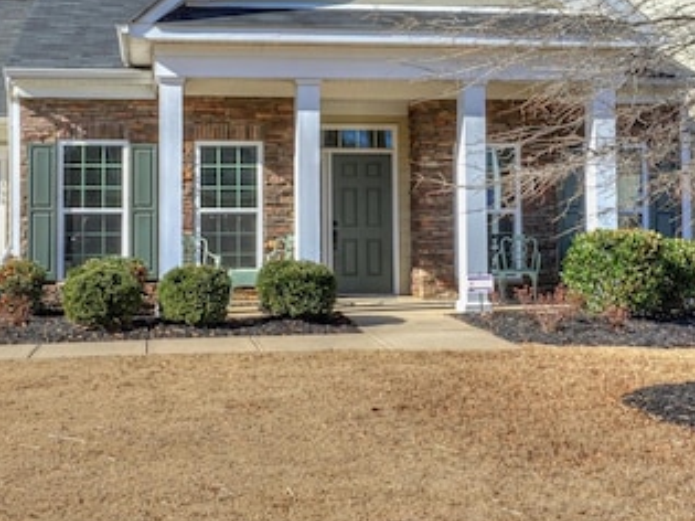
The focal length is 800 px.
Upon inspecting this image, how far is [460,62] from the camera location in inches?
364

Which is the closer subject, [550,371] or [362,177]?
[550,371]

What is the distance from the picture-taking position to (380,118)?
1176cm

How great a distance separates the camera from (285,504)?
3987 mm

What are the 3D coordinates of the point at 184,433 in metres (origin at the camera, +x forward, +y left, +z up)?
(5.10, 1.05, -1.11)

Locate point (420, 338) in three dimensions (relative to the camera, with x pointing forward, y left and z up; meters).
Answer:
(8.60, -0.73, -0.81)

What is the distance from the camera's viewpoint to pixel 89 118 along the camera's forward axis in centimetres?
1066

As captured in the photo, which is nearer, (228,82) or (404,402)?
(404,402)

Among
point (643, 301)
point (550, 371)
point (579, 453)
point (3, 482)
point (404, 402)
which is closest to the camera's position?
point (3, 482)

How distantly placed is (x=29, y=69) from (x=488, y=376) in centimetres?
726

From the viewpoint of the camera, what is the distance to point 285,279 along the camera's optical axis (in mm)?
9143

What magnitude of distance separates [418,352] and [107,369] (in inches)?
116

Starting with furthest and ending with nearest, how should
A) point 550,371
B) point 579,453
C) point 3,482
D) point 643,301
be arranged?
1. point 643,301
2. point 550,371
3. point 579,453
4. point 3,482

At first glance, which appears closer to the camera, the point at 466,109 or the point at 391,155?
the point at 466,109

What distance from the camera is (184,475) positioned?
433 cm

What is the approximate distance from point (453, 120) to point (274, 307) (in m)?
4.07

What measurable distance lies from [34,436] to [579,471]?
10.7 feet

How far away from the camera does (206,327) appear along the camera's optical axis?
895 centimetres

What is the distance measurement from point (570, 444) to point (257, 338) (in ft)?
13.6

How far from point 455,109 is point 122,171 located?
4728 mm

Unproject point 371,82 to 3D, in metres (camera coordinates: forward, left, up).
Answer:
(10.10, -0.29, 2.25)

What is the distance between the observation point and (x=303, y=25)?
9.41 m

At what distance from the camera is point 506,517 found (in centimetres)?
395
